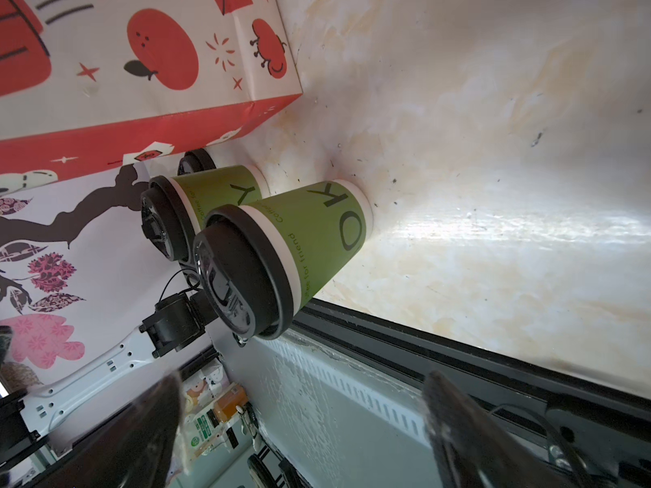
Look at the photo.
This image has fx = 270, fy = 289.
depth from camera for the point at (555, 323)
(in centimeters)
It's 17.3 centimetres away.
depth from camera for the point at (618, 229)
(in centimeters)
It's 13.9 centimetres away.
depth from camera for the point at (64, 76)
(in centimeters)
It's 11.3 centimetres away.
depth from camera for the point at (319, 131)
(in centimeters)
It's 23.2 centimetres away.
